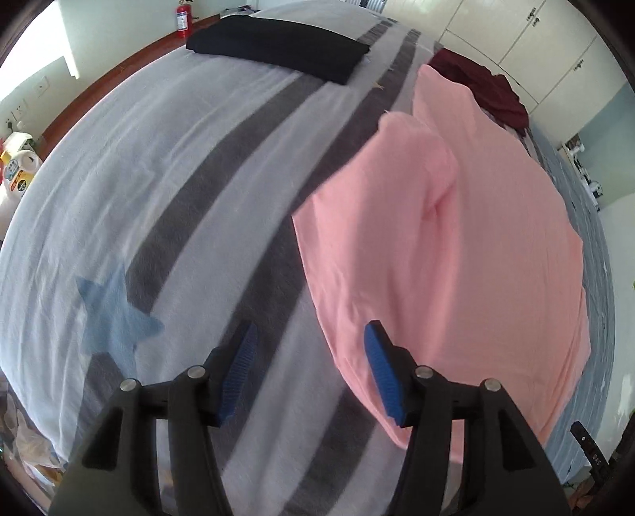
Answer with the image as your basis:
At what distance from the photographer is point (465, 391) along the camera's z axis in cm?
6.2

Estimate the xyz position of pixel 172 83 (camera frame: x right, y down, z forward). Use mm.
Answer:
(-204, -257, 244)

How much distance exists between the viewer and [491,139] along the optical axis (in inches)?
13.67

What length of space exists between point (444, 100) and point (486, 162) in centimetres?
15.2

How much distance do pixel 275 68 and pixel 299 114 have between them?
0.427ft

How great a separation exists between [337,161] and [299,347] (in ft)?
0.60

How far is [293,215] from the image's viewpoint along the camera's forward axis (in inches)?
8.11

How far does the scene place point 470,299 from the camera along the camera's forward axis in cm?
21.0

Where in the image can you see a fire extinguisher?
(183, 22)

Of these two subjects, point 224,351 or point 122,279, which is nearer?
point 224,351

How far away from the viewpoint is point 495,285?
0.23 m

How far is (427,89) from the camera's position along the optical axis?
340mm

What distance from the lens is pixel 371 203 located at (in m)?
0.18

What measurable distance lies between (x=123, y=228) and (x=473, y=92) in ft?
2.36

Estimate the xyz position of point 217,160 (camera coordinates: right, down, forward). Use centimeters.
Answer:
(-9.2, -9.7, 21.4)

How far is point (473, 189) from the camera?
26.9 centimetres

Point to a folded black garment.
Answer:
(278, 48)

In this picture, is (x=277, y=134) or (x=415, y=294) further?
(x=277, y=134)

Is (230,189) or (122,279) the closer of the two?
(122,279)

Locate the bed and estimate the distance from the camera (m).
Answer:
(119,178), 0.187 m

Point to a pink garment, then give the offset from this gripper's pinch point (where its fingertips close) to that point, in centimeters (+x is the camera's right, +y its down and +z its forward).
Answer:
(456, 237), offset (15.5, -5.7, 9.7)
